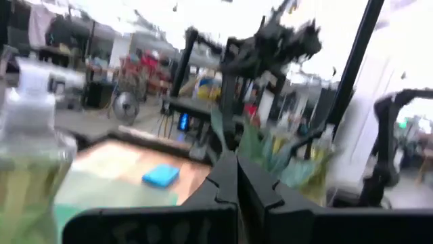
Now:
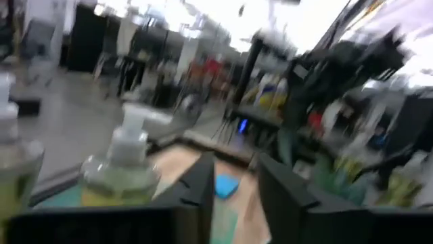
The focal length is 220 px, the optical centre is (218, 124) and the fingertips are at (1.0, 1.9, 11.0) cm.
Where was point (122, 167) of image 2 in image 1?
[23, 135]
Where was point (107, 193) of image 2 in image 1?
[8, 166]
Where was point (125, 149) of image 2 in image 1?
[25, 113]
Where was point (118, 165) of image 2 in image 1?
[19, 133]
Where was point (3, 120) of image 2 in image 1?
out of view
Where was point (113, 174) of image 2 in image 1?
[12, 144]
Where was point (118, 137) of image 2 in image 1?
[15, 101]
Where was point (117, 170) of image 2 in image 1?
[18, 140]
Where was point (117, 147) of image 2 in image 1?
[14, 112]
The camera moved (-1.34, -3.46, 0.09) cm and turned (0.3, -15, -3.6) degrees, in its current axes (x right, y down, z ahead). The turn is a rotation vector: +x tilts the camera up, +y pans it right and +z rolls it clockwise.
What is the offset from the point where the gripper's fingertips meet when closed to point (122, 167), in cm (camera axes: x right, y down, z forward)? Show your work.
Same point in image 1: (23, 135)
Lens distortion: small
Without the rotation = (23, 135) rotated by (-0.3, 15, 3.6) degrees = (108, 126)
Disparity in y = 126 - 167 = -41 px
Pixels from centre = 126 - 124 = 2 px
Depth = (focal length * move down - pixels from centre * move ahead) / disparity = (220 * (-3.46) - 2 * 0.09) / (-41) = (-761.2 - 0.18) / (-41) = -761.38 / (-41) = 18.6 cm
Right of the camera = (x - centre x) * depth / focal length = (122 - 218) * 18.6 / 220 = -8.1 cm
Down from the camera = (y - centre y) * depth / focal length = (167 - 124) * 18.6 / 220 = 3.6 cm
From the fingertips = (right, down, depth) - fingertips = (-8.1, 3.6, 18.6) - (1.0, 1.9, 11.0) = (-9.1, 1.7, 7.6) cm
Between the fingers? no
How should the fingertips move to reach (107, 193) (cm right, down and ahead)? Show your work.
Same point in image 1: (8, 166)
Lens distortion: small
Without the rotation = (8, 166) rotated by (-0.3, 15, 3.6) degrees = (96, 150)
Disparity in y = 150 - 193 = -43 px
Pixels from centre = 150 - 124 = 26 px
Depth = (focal length * move down - pixels from centre * move ahead) / disparity = (220 * (-3.46) - 26 * 0.09) / (-43) = (-761.2 - 2.34) / (-43) = -763.54 / (-43) = 17.8 cm
Right of the camera = (x - centre x) * depth / focal length = (107 - 218) * 17.8 / 220 = -9.0 cm
Down from the camera = (y - centre y) * depth / focal length = (193 - 124) * 17.8 / 220 = 5.6 cm
From the fingertips = (right, down, depth) - fingertips = (-9.0, 5.6, 17.8) - (1.0, 1.9, 11.0) = (-10.0, 3.7, 6.8) cm
Between the fingers? no
